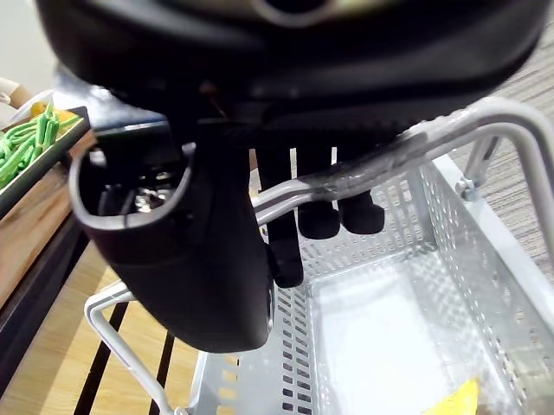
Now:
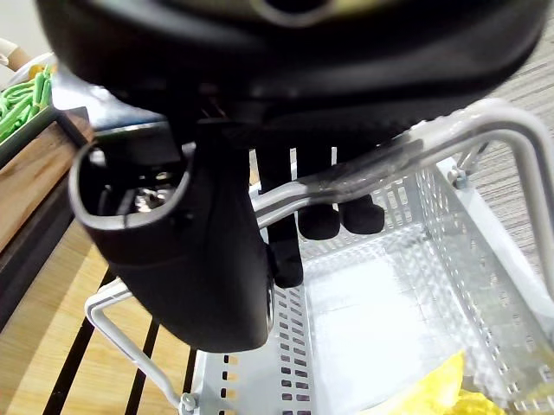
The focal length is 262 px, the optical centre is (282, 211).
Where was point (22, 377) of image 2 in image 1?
out of view
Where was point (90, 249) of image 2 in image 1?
[97, 287]
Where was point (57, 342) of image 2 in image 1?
[65, 392]
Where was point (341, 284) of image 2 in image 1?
[357, 310]
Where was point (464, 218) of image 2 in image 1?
[488, 243]
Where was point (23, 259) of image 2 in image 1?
[29, 307]
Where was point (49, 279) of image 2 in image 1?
[56, 325]
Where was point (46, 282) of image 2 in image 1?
[52, 328]
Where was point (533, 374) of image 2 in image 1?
out of view
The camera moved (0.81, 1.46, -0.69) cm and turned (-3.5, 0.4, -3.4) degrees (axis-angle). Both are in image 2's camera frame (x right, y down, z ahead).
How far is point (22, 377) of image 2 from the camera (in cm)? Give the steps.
Same point in image 1: out of view, so can't triangulate
Depth by eye ≈ 25.2 cm
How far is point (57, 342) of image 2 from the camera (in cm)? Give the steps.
Same point in image 1: (65, 392)
Lens distortion: small
Corrected for the turn = (65, 392) rotated by (3.5, -0.4, 3.4) degrees = (61, 358)
Disparity in y = 358 − 342 = 16 px
Pixels from centre = 358 − 211 = 147 px
Depth = (focal length × move down − pixels from centre × move ahead) ÷ disparity = (262 × 1.46 − 147 × (-0.69)) ÷ 16 = (382.52 − (-101.43)) ÷ 16 = 483.95 ÷ 16 = 30.2 cm
